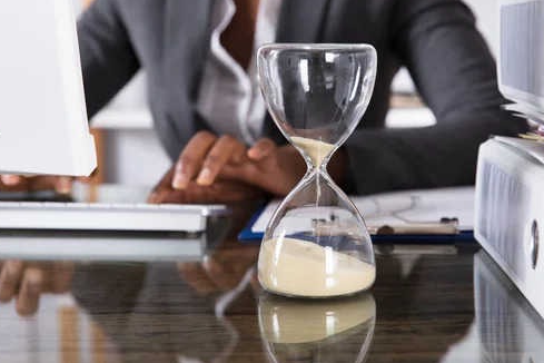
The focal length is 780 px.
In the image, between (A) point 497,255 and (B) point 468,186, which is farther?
(B) point 468,186

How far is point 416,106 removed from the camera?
122 inches

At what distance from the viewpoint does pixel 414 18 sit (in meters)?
1.61

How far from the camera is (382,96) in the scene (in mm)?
1764

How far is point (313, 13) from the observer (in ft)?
5.24

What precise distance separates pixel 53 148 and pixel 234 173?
42 cm

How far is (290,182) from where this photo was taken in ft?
3.41

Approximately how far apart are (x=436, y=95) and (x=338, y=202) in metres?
0.96

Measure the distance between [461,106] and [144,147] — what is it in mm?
2161

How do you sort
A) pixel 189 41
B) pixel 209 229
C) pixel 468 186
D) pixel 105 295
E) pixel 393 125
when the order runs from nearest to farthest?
pixel 105 295, pixel 209 229, pixel 468 186, pixel 189 41, pixel 393 125

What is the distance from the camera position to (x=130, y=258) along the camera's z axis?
74 centimetres

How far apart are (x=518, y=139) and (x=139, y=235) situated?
1.32ft

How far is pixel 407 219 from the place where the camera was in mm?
861

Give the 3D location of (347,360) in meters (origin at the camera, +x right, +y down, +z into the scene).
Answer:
(0.05, 0.11, 0.47)

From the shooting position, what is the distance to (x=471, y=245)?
30.4 inches

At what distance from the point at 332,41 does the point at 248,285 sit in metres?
1.08

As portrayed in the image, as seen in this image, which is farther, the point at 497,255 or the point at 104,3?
the point at 104,3

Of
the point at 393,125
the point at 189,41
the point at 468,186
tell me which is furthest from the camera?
the point at 393,125

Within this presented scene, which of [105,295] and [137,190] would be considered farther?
[137,190]

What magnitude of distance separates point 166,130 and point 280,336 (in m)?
1.31

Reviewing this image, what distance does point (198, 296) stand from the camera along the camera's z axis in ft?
1.99

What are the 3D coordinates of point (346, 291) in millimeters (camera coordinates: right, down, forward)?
(55, 81, 582)

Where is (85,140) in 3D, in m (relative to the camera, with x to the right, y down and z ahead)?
(-0.16, -0.03, 0.65)
